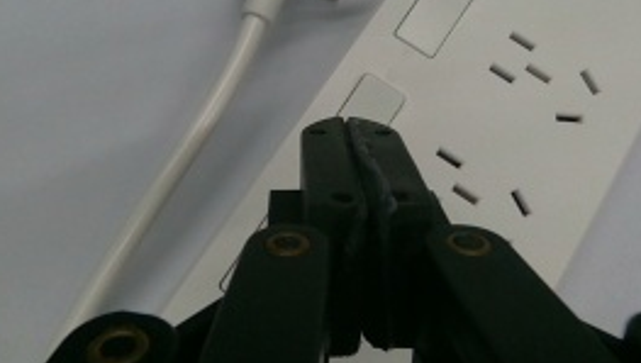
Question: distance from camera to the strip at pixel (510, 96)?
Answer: 15.4 cm

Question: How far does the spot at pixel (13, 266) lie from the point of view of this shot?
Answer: 16.2 cm

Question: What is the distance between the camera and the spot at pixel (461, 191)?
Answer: 14.9 cm

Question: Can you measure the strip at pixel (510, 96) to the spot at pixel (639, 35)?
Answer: 4.7 cm

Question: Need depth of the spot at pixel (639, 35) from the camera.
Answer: 16.0 cm

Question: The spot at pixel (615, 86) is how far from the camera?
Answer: 15.7 cm

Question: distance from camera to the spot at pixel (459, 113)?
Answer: 15.3 cm

